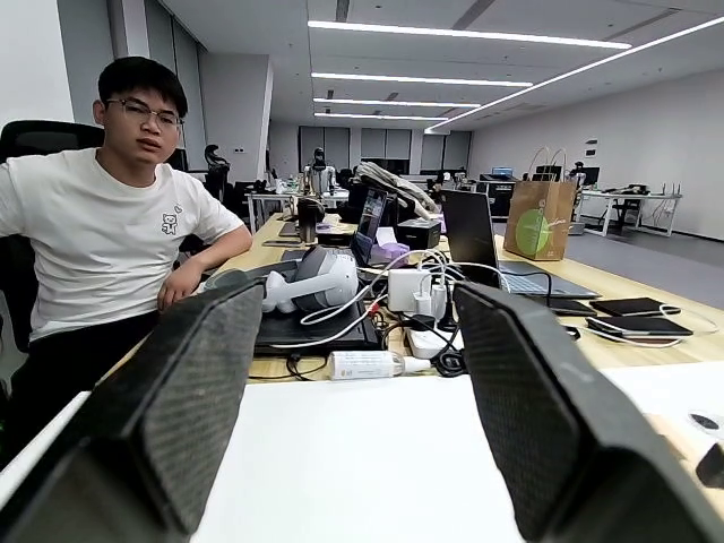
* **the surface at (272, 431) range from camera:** 37.1 centimeters.
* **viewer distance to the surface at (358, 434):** 36.8 centimeters.
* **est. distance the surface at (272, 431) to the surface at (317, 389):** 8.4 centimeters.
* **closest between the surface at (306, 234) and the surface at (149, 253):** The surface at (149, 253).
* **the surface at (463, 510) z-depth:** 28.8 centimeters.
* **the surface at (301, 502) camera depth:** 29.2 centimeters.
